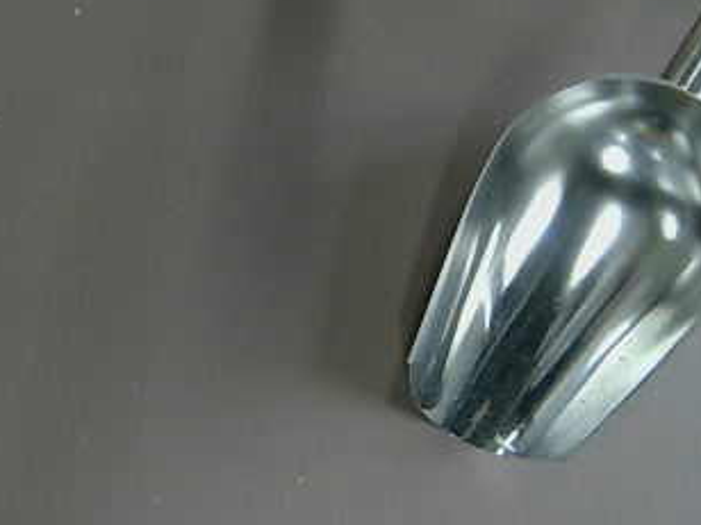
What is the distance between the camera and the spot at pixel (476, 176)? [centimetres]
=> 42.3
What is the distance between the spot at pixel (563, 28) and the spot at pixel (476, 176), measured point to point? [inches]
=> 2.8
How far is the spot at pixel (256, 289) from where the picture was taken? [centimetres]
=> 40.4
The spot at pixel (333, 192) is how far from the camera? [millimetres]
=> 413
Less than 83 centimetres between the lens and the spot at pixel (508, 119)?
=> Yes.
